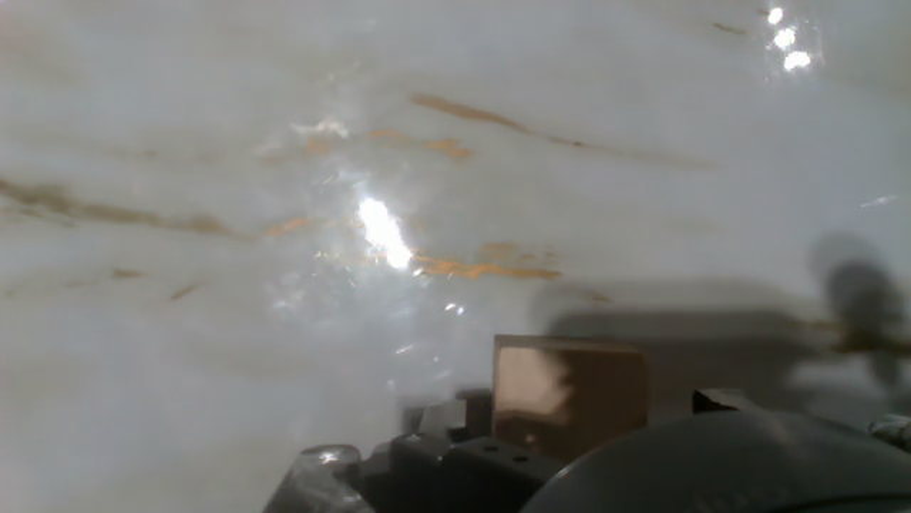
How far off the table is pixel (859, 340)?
Its height is 0.0 in.
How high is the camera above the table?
The camera is at 10.1 in.
